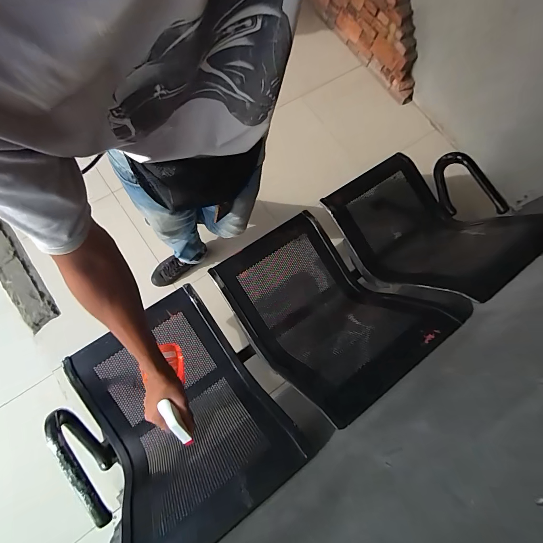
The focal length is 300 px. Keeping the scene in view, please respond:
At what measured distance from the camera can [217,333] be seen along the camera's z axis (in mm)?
982

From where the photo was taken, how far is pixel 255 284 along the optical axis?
1.055 meters

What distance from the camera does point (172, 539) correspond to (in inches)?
23.86

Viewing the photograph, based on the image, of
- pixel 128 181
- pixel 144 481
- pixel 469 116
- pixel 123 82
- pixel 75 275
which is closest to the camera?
pixel 123 82

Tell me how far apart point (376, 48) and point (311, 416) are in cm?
194.7

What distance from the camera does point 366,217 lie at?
1744mm

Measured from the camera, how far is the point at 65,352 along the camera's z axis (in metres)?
1.189

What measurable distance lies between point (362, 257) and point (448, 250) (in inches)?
14.25

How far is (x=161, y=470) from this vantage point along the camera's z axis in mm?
797

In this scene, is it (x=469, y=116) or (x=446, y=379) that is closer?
(x=446, y=379)

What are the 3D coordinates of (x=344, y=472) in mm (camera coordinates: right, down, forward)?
(132, 375, 577)

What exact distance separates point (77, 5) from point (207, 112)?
21.9 centimetres

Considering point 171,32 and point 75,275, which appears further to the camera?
point 75,275

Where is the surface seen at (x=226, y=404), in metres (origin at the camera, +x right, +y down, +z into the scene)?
(-0.143, 0.403, 0.904)

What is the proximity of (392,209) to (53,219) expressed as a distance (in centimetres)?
159.4

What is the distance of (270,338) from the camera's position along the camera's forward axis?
102.3 centimetres

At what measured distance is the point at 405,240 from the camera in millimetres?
1459

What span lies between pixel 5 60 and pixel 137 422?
96.1 cm

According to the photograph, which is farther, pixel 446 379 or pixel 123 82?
pixel 446 379

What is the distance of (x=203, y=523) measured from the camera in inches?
24.51

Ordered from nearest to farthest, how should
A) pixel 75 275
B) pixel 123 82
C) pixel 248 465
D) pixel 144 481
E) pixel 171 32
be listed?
pixel 171 32 → pixel 123 82 → pixel 75 275 → pixel 248 465 → pixel 144 481

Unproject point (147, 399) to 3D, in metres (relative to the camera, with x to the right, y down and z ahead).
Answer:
(-0.230, 0.236, 0.536)

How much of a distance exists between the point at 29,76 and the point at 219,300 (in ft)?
3.963
